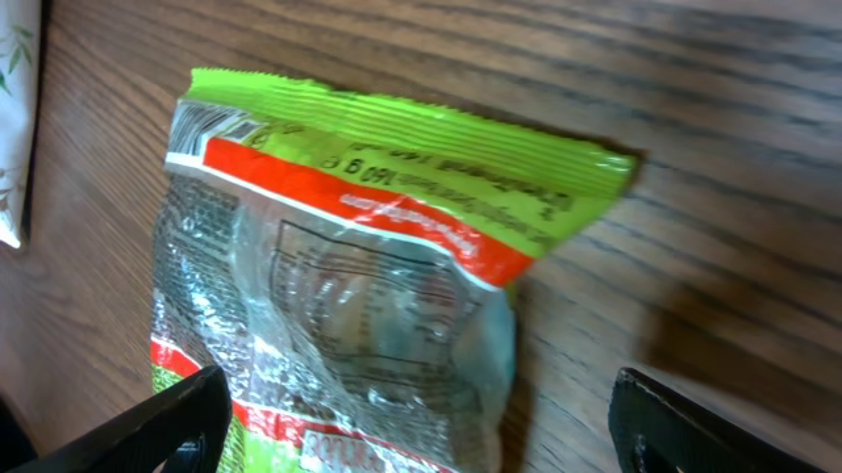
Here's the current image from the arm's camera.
Determine the left-right offset of the bag @ (24, 66) from the fingertips. -> My estimate is 209 millimetres left.
Which way should the end effector shift to line up with the packet @ (361, 212), left or right? -> Pretty sure it's left.
how far is the packet @ (361, 212) off the gripper line vertically in the hand cam -> It's 37 millimetres up.
How far do you have to raise or lower the gripper, in its own frame, to point straight at the bag @ (24, 66)? -> Moving 59 millimetres up aligns it.
Distance the end effector must still advance to draw level with the packet @ (361, 212)? -> The packet @ (361, 212): 15 millimetres.
Given the gripper's current pointing direction, how far ahead of the fingertips is the bag @ (24, 66)? -> That'd be 168 millimetres.
